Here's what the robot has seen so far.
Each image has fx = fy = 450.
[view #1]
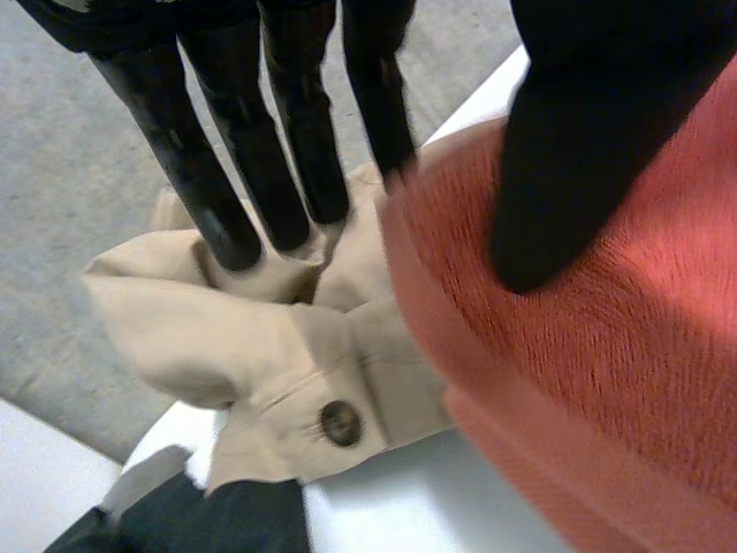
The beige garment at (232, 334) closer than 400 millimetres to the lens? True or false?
True
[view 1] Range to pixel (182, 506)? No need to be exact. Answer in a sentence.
I'd say 247 millimetres.
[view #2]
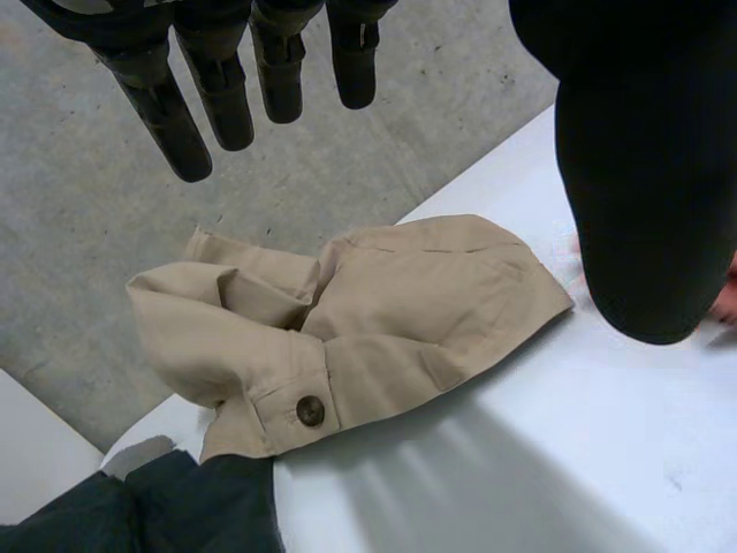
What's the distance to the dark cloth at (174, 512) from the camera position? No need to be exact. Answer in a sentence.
It's roughly 289 millimetres from the lens.
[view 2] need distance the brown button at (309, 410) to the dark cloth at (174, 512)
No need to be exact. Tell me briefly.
Around 117 millimetres, point to point.
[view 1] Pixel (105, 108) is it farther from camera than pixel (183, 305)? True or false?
True
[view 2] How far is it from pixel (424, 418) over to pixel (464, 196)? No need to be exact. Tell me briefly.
370 millimetres
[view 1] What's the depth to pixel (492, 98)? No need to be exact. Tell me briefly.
About 485 millimetres.
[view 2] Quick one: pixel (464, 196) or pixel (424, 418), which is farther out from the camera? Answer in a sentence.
I'd go with pixel (464, 196).
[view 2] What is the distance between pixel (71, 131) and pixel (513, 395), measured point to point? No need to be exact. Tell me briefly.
roughly 559 millimetres
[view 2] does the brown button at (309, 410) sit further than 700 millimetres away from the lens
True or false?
False
